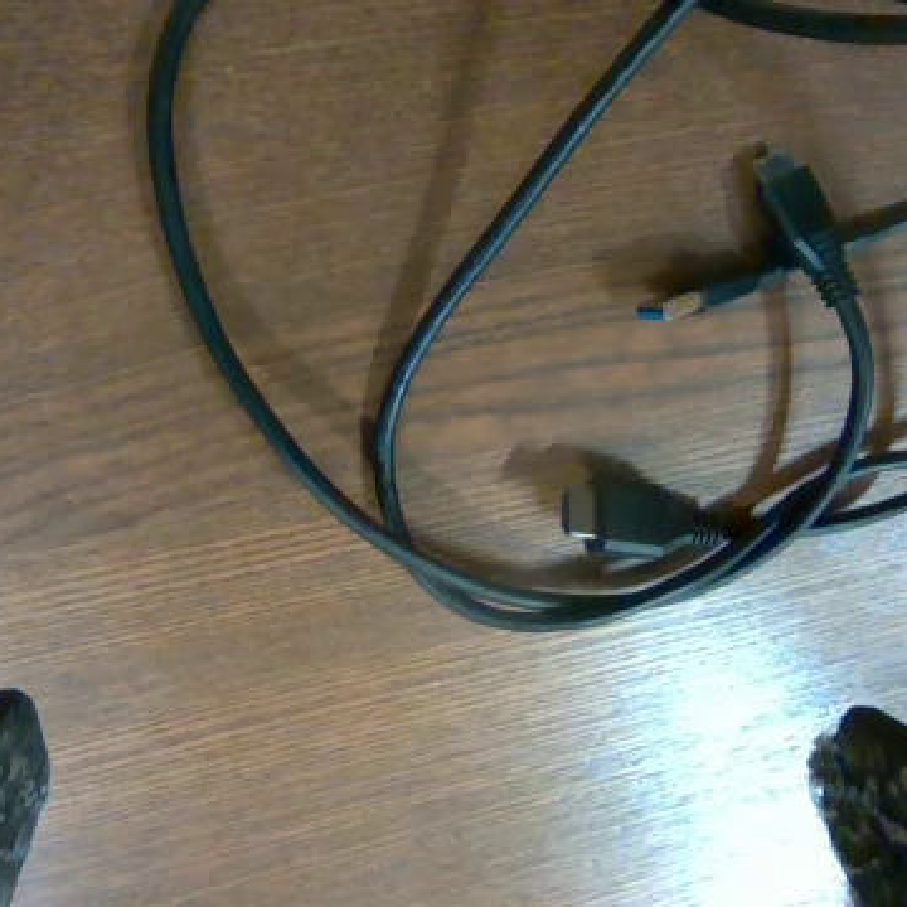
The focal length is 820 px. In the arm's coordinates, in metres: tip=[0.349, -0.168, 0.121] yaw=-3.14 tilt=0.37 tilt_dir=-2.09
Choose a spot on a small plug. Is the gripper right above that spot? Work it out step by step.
Small plug: at (628, 517)
Going straight down, the gripper lands at: (359, 518)
Offset right in the image ≈ 0.073 m
Offset up in the image ≈ -0.001 m
Image right, in the arm's axes = (cos(yaw), sin(yaw)) = (cos(-3.14), sin(-3.14)) = (-1.000, -0.002)
Image up, in the arm's axes = (-sin(yaw), cos(yaw)) = (0.002, -1.000)
Move = offset right · image right + offset up · image up = 0.073 · (-1.000, -0.002) + (-0.001) · (0.002, -1.000) = (-0.073, 0.001) m
Goal = tip + move = (0.349, -0.168) + (-0.073, 0.001) = (0.276, -0.167) m
Length of the move = √((-0.073)² + 0.001²) = 0.073 m
Lined up (within 0.02 m)? 0.073 ≥ 0.02, so no
